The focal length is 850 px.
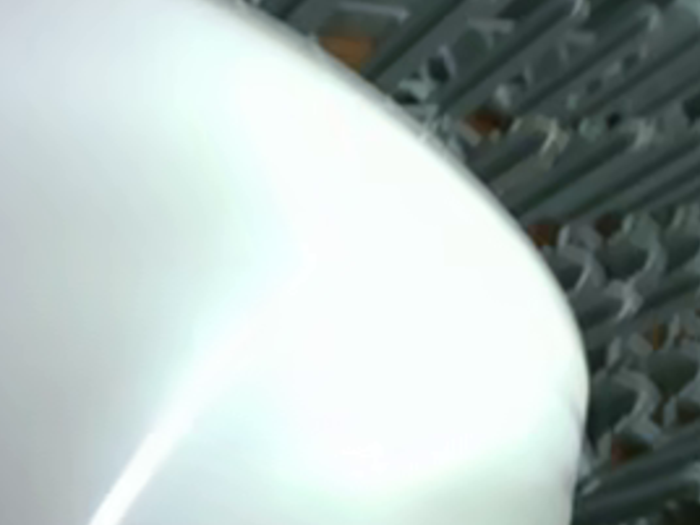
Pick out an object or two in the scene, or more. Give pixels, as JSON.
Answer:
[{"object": "bowl", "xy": [87, 291]}]

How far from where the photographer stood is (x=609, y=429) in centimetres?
31.1

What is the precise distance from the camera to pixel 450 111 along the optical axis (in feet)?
1.143

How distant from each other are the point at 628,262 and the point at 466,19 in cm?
12.6

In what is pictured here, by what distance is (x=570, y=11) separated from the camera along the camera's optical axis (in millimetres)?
356

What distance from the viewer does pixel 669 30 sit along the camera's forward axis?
446mm

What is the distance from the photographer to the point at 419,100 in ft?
1.130

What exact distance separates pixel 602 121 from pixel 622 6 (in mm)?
65

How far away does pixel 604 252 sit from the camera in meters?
0.360

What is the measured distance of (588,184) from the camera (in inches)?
14.24

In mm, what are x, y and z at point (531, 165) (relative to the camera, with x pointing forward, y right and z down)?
(332, 73, -39)

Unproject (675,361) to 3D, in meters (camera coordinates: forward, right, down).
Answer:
(0.347, 0.139, 0.043)

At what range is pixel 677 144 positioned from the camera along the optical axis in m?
0.377
